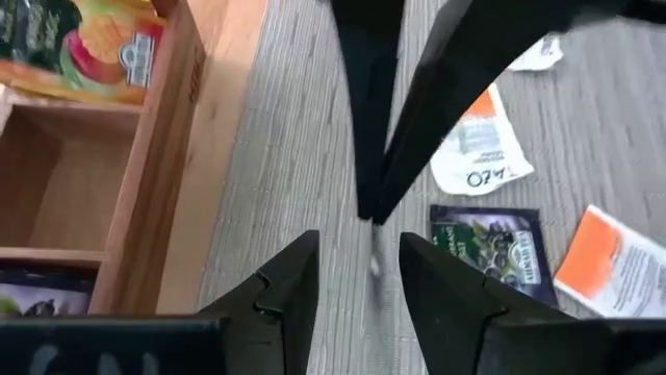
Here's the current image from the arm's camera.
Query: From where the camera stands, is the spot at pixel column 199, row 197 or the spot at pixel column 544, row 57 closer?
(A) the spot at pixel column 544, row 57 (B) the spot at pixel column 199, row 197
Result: B
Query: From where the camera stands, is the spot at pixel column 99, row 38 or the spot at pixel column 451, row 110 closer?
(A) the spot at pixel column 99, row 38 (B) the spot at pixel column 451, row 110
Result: B
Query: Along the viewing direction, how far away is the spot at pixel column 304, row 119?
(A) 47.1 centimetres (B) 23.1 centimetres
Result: B
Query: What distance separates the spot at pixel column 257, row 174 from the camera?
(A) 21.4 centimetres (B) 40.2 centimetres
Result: A
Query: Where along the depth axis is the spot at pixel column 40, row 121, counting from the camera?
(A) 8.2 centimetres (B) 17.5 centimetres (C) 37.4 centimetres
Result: B
